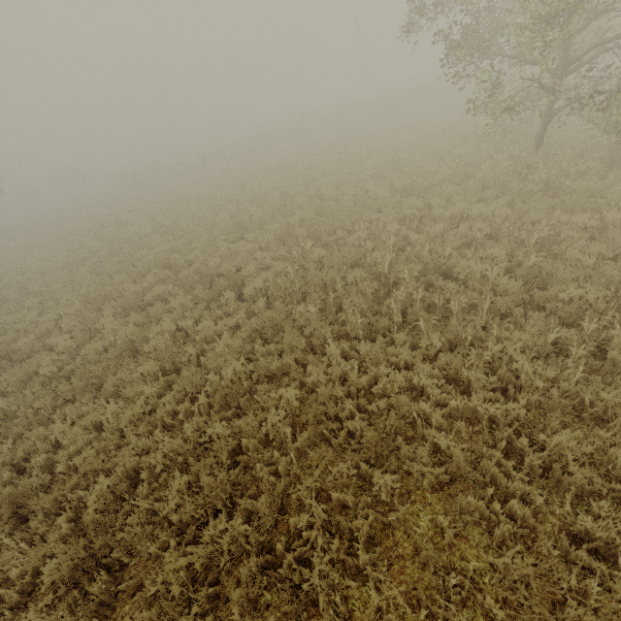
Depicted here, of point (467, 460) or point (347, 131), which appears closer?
point (467, 460)

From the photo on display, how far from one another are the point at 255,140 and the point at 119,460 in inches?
1325

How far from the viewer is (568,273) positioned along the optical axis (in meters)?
5.89

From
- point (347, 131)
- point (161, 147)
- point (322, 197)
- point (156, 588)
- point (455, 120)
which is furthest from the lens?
point (161, 147)

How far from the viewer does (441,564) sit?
11.4 ft

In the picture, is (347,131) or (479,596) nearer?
(479,596)

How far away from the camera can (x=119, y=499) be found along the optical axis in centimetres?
509

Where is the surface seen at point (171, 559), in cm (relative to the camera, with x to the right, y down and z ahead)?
(-164, 293, 366)

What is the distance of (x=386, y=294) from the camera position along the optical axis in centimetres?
701

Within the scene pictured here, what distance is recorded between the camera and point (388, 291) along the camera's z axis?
7.47 meters

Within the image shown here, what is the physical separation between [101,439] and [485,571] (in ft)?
20.7

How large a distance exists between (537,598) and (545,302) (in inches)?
192

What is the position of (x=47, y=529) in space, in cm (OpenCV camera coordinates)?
(-406, 337, 479)

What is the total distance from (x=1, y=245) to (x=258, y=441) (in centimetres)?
3152

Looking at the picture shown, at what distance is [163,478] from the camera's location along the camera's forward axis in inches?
204

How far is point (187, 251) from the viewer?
13.0m

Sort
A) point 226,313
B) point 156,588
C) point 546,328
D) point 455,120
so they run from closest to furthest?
point 156,588
point 546,328
point 226,313
point 455,120

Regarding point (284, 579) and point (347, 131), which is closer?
point (284, 579)

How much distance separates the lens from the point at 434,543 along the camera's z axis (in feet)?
11.9

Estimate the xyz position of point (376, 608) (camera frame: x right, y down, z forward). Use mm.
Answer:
(710, 3185, 3314)
